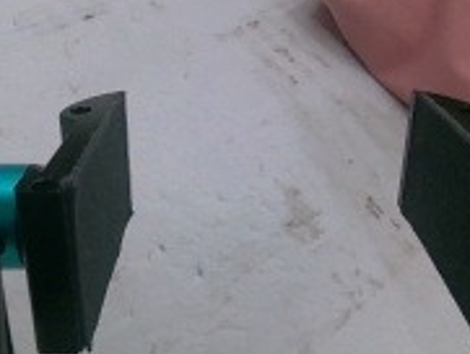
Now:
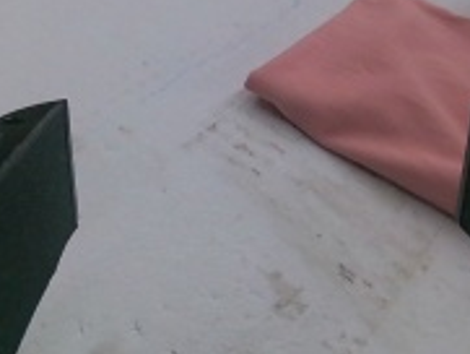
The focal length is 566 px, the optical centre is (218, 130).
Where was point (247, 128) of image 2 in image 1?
[293, 34]
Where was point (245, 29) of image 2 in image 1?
out of view
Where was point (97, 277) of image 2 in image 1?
hidden
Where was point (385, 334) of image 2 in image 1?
[405, 281]
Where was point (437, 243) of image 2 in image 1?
out of view
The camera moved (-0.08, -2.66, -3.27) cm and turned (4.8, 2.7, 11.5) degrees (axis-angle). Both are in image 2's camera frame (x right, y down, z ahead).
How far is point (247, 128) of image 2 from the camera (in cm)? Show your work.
In image 1: (293, 34)
Lens distortion: small
Without the rotation = (293, 34) rotated by (-4.8, -2.7, -11.5) degrees = (250, 72)
Disparity in y = 72 - 128 = -56 px
Pixels from centre = 72 - 130 = -58 px
Depth = (focal length * move down - pixels from centre * move ahead) / disparity = (566 * (-2.66) - (-58) * (-3.27)) / (-56) = (-1505.56 - 189.66) / (-56) = -1695.22 / (-56) = 30.3 cm
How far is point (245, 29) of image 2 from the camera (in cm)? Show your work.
In image 1: out of view, so can't triangulate
Estimated depth ≈ 37.0 cm
